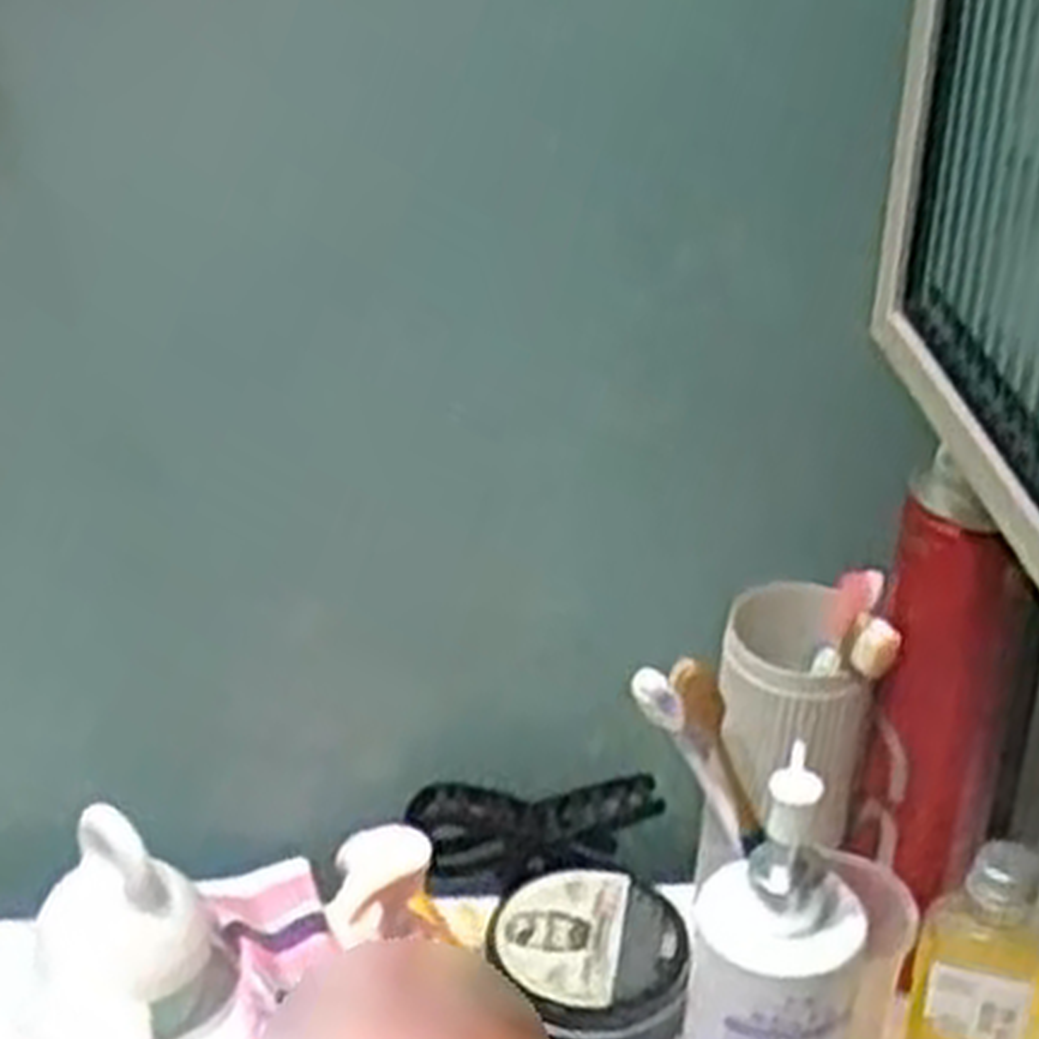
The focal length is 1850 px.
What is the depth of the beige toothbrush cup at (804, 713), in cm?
73.9
